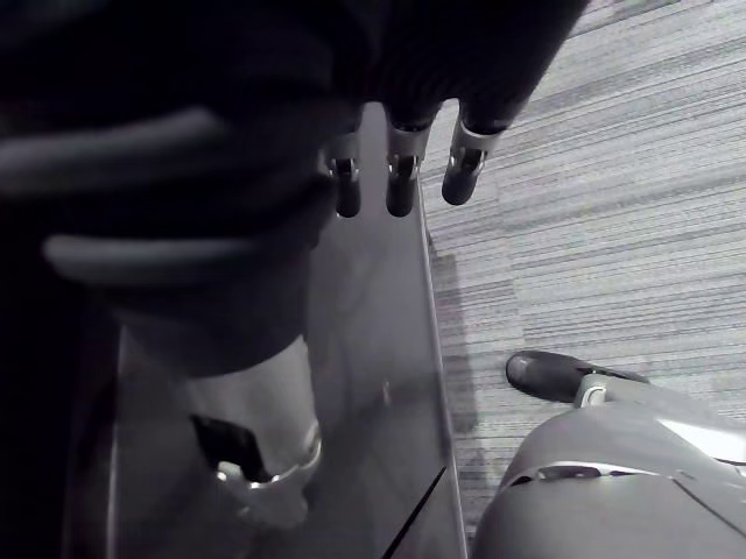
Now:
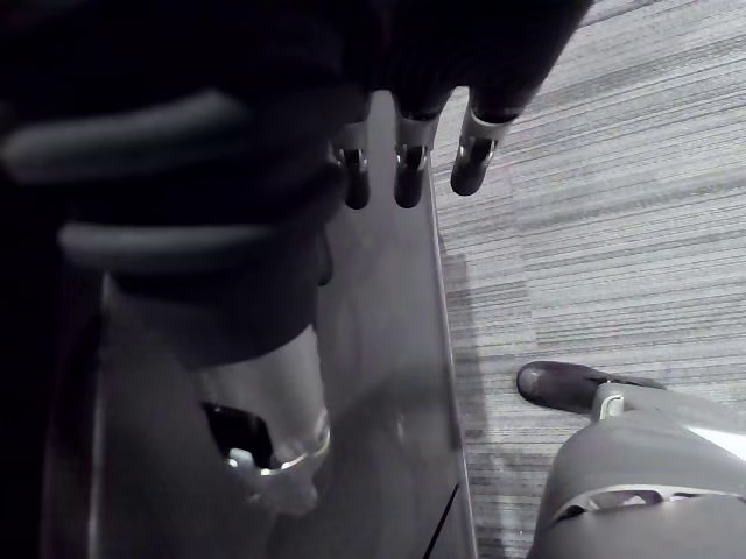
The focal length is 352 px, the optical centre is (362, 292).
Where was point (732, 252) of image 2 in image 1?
[708, 248]
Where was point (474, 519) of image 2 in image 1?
[464, 513]
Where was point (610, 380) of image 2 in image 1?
[595, 370]
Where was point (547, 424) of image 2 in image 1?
[535, 418]
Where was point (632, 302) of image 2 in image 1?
[613, 298]
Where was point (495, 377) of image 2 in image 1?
[485, 373]
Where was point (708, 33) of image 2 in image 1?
[680, 44]
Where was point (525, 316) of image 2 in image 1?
[512, 313]
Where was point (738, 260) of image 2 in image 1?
[713, 256]
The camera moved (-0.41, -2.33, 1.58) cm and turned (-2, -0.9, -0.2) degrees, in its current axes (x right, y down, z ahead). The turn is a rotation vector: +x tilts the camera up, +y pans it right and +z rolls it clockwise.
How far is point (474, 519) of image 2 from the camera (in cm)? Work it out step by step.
Same point in image 1: (464, 513)
Lens distortion: small
Corrected for the turn = (464, 513) rotated by (2, 0.9, 0.2) degrees = (467, 498)
Parallax in y = 498 − 519 = -21 px
Pixels from centre = 498 − 292 = 206 px
Depth = (focal length × move down − pixels from centre × move ahead) / parallax = (352 × (-2.33) − 206 × 1.58) / (-21) = (-820.16 − 325.48) / (-21) = -1145.64 / (-21) = 54.6 cm
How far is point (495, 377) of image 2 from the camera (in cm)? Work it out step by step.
Same point in image 1: (485, 373)
Lens distortion: small
Corrected for the turn = (485, 373) rotated by (2, 0.9, 0.2) degrees = (490, 361)
Parallax in y = 361 − 377 = -16 px
Pixels from centre = 361 − 292 = 69 px
Depth = (focal length × move down − pixels from centre × move ahead) / parallax = (352 × (-2.33) − 69 × 1.58) / (-16) = (-820.16 − 109.02) / (-16) = -929.18 / (-16) = 58.1 cm
